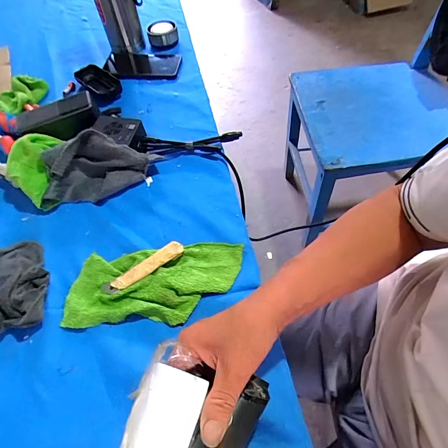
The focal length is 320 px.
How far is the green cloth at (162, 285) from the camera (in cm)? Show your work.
Endpoints: (70, 288), (233, 283)
True size ≈ 20.4 cm
Apparent size = √((233 - 70)² + (288 - 283)²) = 163 px
Distance from the camera = focal length × true size / apparent size = 320 × 20.4 / 163 = 40.0 cm
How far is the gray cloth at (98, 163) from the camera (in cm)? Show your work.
Endpoints: (46, 167), (155, 157)
True size ≈ 16.5 cm
Apparent size = √((155 - 46)² + (167 - 157)²) = 109 px
Distance from the camera = focal length × true size / apparent size = 320 × 16.5 / 109 = 48.4 cm
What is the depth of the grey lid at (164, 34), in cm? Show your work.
Endpoints: (147, 34), (178, 34)
True size ≈ 7.0 cm
Apparent size = 178 - 147 = 31 px
Distance from the camera = focal length × true size / apparent size = 320 × 7.0 / 31 = 72.3 cm
